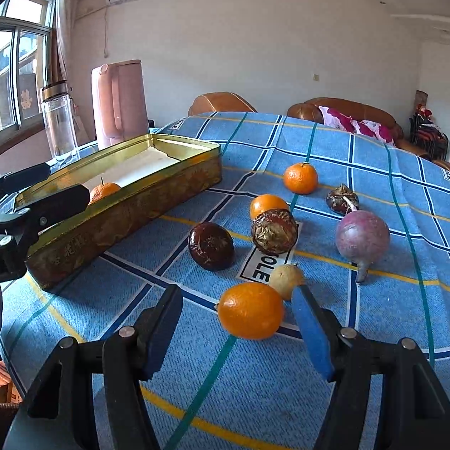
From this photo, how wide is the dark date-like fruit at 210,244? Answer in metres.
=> 0.036 m
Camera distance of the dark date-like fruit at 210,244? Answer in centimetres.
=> 16.8 cm
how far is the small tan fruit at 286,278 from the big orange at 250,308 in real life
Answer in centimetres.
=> 3.9 cm
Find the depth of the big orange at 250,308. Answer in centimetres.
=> 11.6 cm
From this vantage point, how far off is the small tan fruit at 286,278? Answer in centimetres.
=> 14.4 cm
